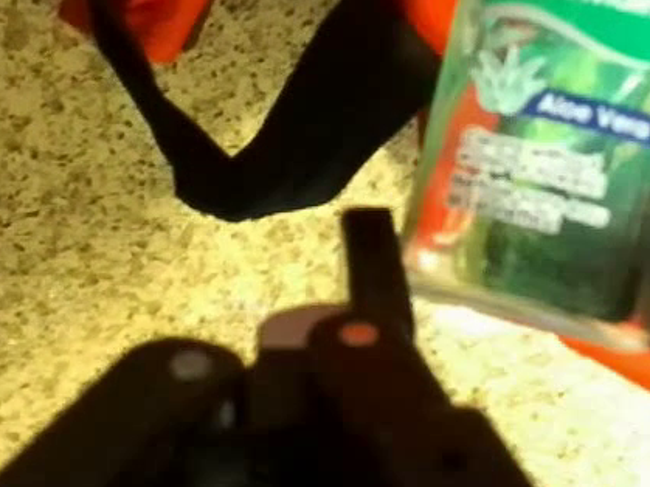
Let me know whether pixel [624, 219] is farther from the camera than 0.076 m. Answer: yes
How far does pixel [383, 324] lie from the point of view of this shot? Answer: 12.9 cm
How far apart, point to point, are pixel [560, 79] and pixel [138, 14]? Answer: 20.5 cm
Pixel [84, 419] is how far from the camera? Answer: 11.0 cm
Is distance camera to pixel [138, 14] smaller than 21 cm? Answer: no
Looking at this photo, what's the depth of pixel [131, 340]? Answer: 43.8 cm
